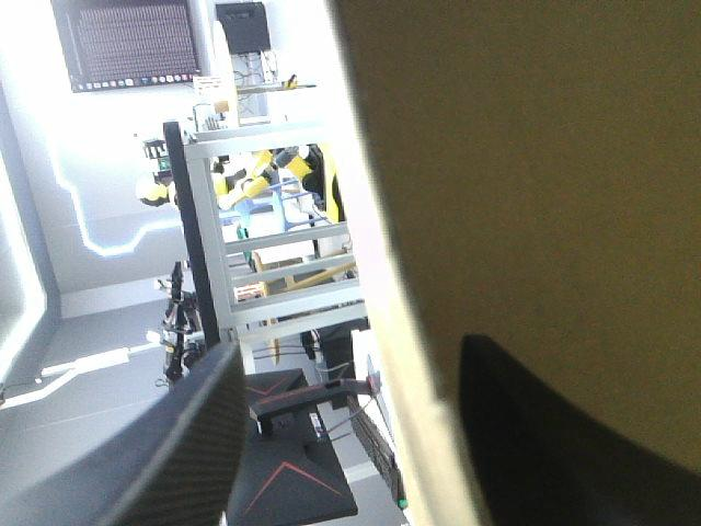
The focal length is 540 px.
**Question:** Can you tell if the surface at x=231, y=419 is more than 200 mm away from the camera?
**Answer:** No.

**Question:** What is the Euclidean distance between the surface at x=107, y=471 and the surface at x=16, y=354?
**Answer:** My estimate is 376.3 cm.

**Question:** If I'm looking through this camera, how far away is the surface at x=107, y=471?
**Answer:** Depth: 7.0 cm.

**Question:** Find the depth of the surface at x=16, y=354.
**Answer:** Somewhere near 323.9 cm.

